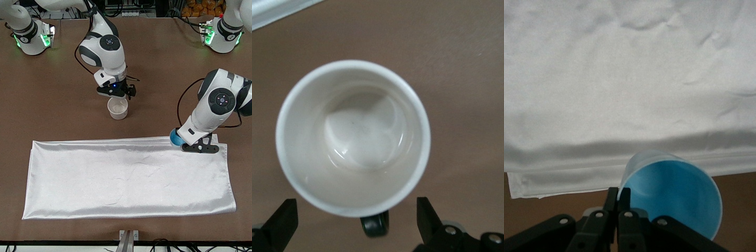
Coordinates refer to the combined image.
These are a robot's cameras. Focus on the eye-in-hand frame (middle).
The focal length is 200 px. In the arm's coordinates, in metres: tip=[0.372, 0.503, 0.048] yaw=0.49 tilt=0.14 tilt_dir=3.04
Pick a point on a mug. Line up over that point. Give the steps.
Mug: pixel (353, 137)
Where the gripper would land: (362, 190)
Error right in the image ≈ -0.010 m
Error up in the image ≈ 0.047 m
Image right, in the arm's axes = (cos(yaw), sin(yaw)) = (cos(0.49), sin(0.49)) = (0.882, 0.471)
Image up, in the arm's axes = (-sin(yaw), cos(yaw)) = (-0.471, 0.882)
Move = error right × image right + error up × image up = -0.010 × (0.882, 0.471) + 0.047 × (-0.471, 0.882) = (-0.031, 0.037) m
Goal = tip + move = (0.372, 0.503) + (-0.031, 0.037) = (0.341, 0.540) m
Length of the move = √((-0.031)² + 0.037²) = 0.048 m
Lined up before the move (within 0.02 m)? 0.048 ≥ 0.02, so no
